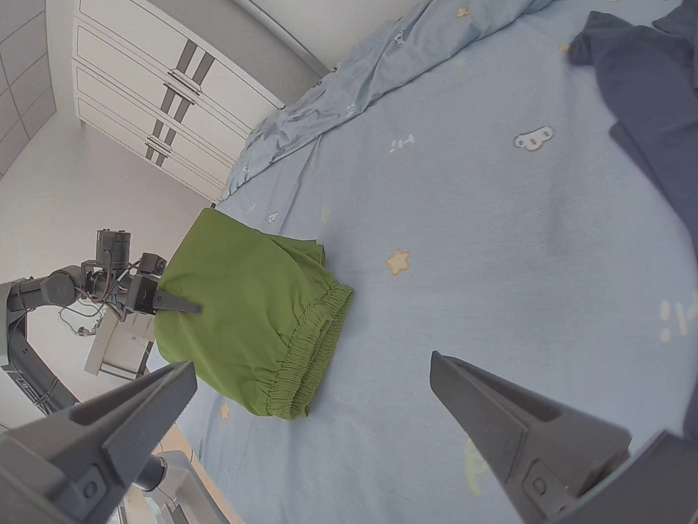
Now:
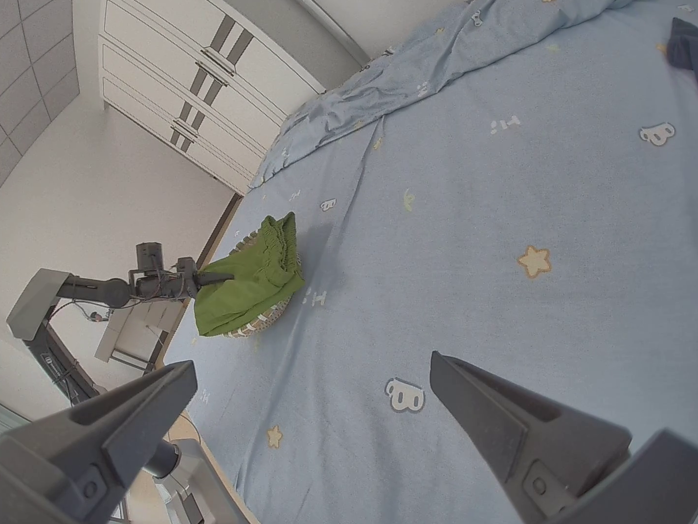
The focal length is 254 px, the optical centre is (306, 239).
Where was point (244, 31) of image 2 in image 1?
[206, 54]
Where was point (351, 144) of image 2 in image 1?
[295, 161]
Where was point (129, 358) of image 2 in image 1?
[118, 370]
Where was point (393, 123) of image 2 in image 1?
[326, 142]
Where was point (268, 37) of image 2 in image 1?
[228, 59]
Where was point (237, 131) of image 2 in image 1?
[207, 145]
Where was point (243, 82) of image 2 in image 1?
[209, 100]
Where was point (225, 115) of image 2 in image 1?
[195, 131]
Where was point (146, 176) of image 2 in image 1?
[124, 190]
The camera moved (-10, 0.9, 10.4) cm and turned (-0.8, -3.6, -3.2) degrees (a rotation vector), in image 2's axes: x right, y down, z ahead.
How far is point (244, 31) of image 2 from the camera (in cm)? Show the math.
In image 1: (206, 54)
Lens distortion: too large to triangulate
Depth ≈ 104.1 cm
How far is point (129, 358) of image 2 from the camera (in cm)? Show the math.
In image 1: (118, 370)
Lens distortion: too large to triangulate
Depth ≈ 277.2 cm
